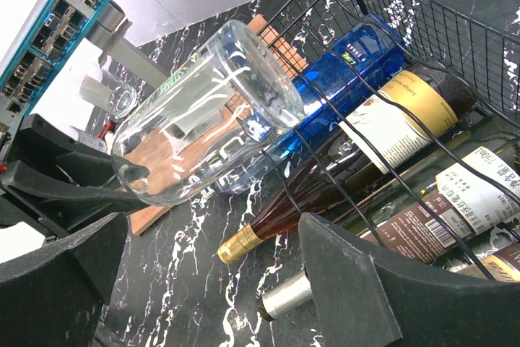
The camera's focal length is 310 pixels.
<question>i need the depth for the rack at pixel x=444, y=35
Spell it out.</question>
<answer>thirty-seven centimetres</answer>
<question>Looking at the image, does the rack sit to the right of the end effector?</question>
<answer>yes</answer>
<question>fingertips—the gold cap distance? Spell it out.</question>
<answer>twenty-six centimetres</answer>
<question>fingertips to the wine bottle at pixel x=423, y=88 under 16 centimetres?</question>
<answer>no</answer>
